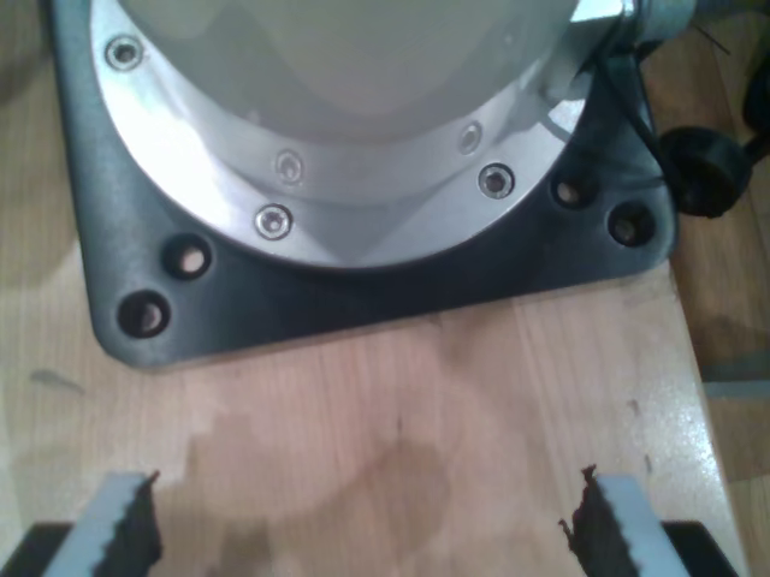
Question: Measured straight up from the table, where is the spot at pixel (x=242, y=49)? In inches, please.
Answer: 2.8

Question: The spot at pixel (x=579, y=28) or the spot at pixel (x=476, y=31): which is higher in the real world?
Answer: spot at pixel (x=476, y=31)

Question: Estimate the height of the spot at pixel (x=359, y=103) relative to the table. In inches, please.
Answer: 2.4

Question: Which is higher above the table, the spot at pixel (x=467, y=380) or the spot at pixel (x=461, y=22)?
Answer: spot at pixel (x=461, y=22)

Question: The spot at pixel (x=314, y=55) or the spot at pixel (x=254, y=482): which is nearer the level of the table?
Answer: spot at pixel (x=254, y=482)

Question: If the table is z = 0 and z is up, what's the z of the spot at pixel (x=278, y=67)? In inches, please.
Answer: 2.7

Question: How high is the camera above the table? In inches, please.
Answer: 7.1

